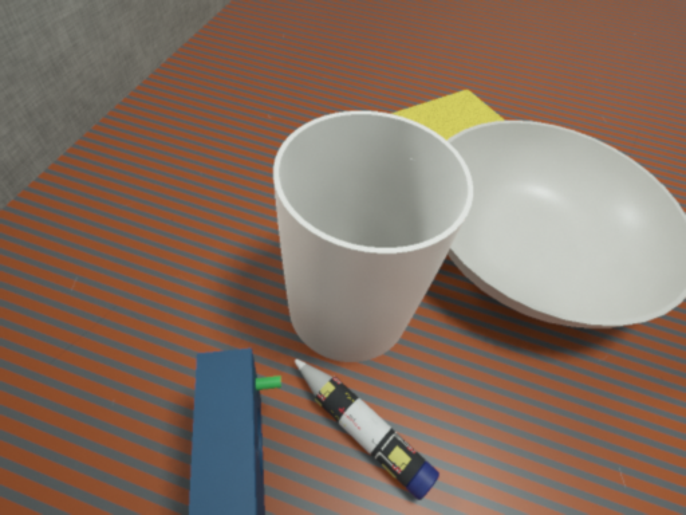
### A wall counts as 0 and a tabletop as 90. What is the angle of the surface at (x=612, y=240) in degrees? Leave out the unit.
55

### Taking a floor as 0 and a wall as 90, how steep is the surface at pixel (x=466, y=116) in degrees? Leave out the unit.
0

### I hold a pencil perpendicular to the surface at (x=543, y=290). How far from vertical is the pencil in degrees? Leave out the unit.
6

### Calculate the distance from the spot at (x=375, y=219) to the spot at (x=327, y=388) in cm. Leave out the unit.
12

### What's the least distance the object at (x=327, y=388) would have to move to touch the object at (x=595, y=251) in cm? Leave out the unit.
10

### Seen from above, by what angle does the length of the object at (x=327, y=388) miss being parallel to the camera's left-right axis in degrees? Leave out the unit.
42

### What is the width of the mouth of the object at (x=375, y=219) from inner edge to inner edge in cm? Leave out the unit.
9

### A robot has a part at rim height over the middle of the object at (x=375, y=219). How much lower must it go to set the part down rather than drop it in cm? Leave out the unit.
12

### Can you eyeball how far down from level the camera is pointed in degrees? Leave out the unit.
54

